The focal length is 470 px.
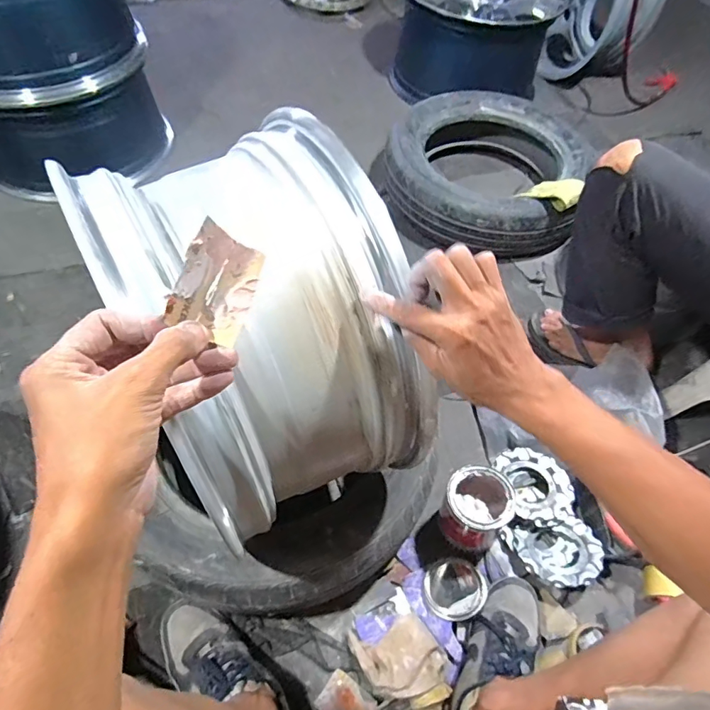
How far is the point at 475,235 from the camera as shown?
109.3 centimetres

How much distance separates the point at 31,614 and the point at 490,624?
2.073 ft

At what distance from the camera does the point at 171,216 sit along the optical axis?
0.430 m

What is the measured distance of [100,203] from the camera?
40.1 cm

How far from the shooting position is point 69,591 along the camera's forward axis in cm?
19.5

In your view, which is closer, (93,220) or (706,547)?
(706,547)

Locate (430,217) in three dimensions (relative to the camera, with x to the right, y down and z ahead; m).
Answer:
(0.176, -0.313, 1.123)

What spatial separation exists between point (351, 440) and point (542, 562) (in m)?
0.471

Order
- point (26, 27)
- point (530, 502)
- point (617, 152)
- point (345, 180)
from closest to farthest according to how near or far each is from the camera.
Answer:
point (345, 180) → point (617, 152) → point (530, 502) → point (26, 27)

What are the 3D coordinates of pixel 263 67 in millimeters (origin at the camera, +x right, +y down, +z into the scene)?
(-302, -936, 1655)

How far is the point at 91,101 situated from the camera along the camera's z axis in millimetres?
1243

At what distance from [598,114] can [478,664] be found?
1.582 meters

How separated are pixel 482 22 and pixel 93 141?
3.565 feet

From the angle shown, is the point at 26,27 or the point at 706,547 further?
the point at 26,27

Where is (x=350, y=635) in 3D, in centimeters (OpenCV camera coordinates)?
(-0.6, 41.8, 65.1)

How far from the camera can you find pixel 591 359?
38.15 inches

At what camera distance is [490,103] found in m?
1.295

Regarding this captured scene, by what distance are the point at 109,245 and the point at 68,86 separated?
1.109 metres

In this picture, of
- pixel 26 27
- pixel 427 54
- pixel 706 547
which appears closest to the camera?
pixel 706 547

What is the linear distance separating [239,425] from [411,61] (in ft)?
4.900

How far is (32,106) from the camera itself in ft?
3.896

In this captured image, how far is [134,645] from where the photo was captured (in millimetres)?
659

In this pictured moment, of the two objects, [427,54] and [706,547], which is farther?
[427,54]
